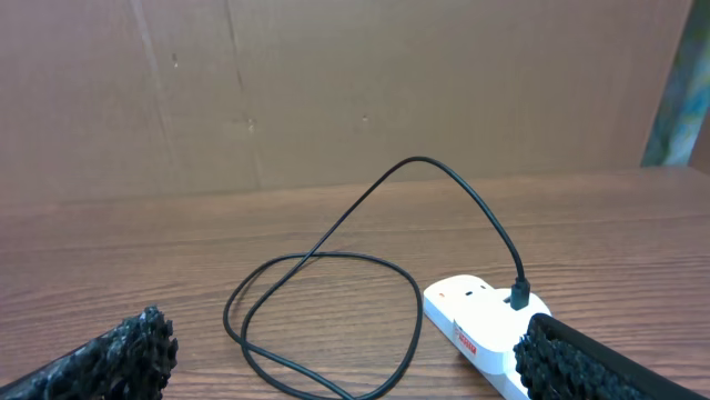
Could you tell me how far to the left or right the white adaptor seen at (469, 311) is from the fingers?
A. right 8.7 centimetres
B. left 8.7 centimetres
A. right 8.7 centimetres
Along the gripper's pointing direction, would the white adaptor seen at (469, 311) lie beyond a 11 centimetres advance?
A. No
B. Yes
B. Yes
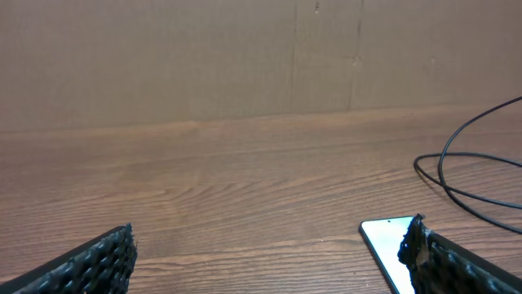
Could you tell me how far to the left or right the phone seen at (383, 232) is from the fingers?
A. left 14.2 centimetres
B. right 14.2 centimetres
B. right 14.2 centimetres
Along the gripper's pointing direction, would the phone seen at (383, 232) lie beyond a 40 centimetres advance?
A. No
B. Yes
A. No
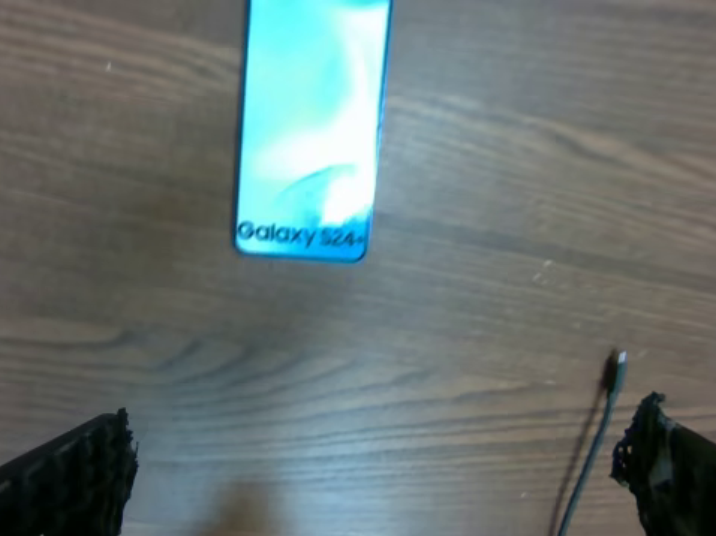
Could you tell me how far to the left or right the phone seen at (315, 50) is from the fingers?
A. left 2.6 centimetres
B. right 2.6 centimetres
A. left 2.6 centimetres
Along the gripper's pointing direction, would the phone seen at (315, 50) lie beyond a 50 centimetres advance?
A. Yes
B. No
B. No
